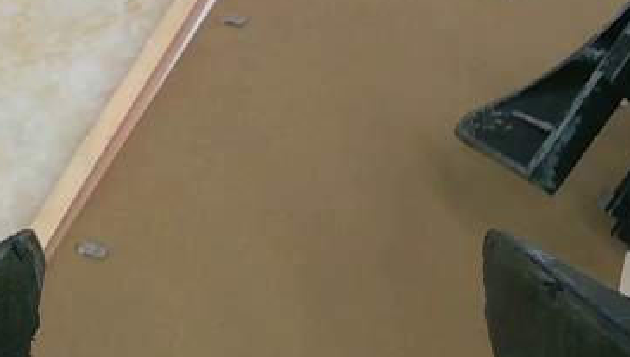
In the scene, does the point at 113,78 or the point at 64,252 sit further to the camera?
the point at 113,78

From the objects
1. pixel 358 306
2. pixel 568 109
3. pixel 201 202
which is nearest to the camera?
pixel 568 109

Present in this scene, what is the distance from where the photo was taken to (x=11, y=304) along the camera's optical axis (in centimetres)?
12.5

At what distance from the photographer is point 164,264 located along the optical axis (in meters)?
0.44

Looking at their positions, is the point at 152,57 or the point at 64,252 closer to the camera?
the point at 64,252

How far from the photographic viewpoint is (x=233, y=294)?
17.12 inches

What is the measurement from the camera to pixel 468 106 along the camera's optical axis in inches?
19.28

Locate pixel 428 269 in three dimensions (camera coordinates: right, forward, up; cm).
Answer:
(6.5, 44.3, -5.3)

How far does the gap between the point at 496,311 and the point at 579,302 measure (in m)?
0.03

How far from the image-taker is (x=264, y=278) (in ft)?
1.45

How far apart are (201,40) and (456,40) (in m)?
0.18

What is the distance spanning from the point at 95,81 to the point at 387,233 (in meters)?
0.23

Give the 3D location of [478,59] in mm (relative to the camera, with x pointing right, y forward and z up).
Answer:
(109, 506, 80)

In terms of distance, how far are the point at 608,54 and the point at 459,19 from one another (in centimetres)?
21.5

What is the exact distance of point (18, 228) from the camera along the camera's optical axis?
45.2 centimetres

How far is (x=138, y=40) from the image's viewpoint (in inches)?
21.00

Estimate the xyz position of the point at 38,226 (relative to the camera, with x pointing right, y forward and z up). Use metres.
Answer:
(-0.169, 0.445, -0.029)

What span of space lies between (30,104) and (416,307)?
287mm

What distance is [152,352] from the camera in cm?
41.5

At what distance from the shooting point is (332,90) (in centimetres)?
50.7

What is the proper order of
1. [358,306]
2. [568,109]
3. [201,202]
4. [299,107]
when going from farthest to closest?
[299,107] > [201,202] > [358,306] > [568,109]

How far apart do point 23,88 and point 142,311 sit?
0.610 feet
